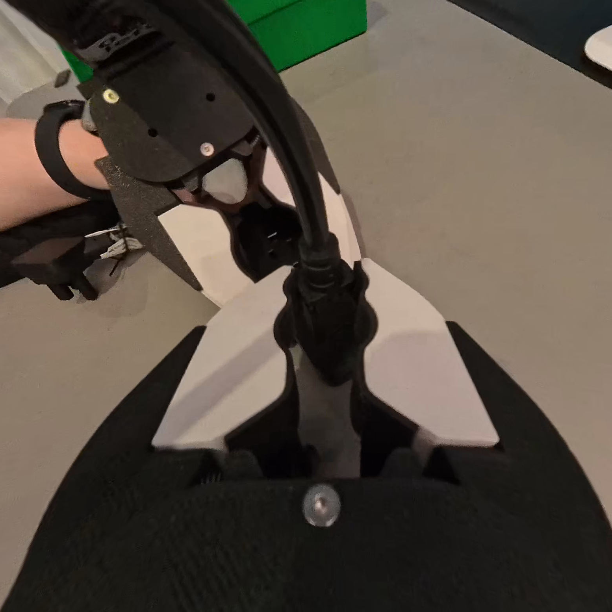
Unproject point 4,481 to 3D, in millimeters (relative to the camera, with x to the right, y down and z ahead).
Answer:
(-169, 97, 200)

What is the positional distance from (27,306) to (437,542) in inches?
12.71

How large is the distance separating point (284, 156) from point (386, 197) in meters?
0.157

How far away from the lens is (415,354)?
0.272 feet

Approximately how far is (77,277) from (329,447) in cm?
20.4

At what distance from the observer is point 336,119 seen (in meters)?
0.266

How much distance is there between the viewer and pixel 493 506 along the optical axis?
0.178ft

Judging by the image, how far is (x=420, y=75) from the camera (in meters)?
0.261

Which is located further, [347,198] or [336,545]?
[347,198]

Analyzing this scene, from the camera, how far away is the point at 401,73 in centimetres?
26.9

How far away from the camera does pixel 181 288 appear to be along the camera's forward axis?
0.229 meters

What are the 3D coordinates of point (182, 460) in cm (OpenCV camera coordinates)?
(-2.3, 2.9, 6.5)

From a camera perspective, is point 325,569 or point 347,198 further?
point 347,198

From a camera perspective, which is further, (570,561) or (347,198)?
(347,198)

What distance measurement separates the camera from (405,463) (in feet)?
0.197

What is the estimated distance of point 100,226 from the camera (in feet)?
0.890

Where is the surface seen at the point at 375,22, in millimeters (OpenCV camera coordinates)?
(77, -312, 321)

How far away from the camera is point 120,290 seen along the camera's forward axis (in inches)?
9.64

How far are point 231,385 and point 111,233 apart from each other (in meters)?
0.219

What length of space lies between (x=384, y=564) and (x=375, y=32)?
0.427 m

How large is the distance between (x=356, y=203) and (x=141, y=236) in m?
0.137
